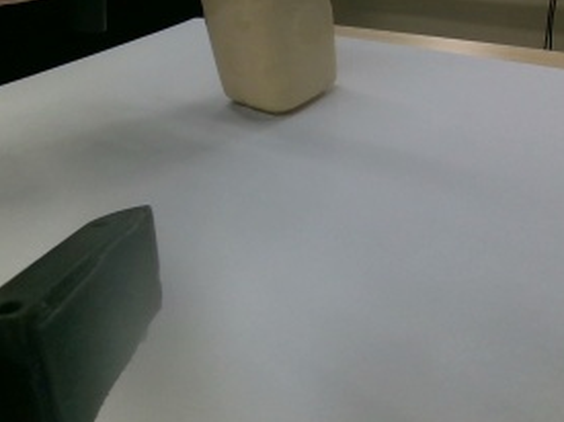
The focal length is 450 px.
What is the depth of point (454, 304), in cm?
19.1
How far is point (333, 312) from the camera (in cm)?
19.4
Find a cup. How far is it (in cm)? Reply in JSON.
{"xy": [269, 29], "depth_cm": 31.6}
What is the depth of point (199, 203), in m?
0.272
